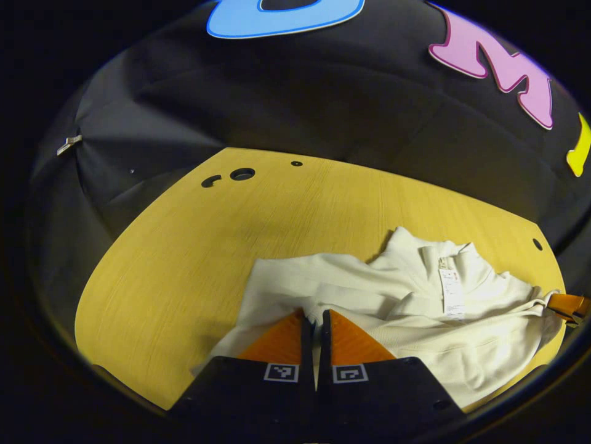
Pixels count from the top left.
camera to the yellow worktop at (184, 259) distance pls around 0.232m
Estimate how far the yellow worktop at (184, 259) lies from the spot at (455, 298) in the physical scene. around 0.363m
Calculate the distance from the spot at (237, 252) to the garment at (406, 302). around 0.211m
Work out how far the spot at (396, 196) is from the spot at (334, 298). around 0.267m
how far is the spot at (454, 127) from the spot at (266, 172) in real life around 0.401m
Find out if the spot at (314, 179) is farther than 0.18m from the camera
Return a boolean. true
Tell me how far into the scene the garment at (406, 302) sits, measured from the camera. around 0.165m
Tell me the distance from the camera to the spot at (237, 252). around 0.246m
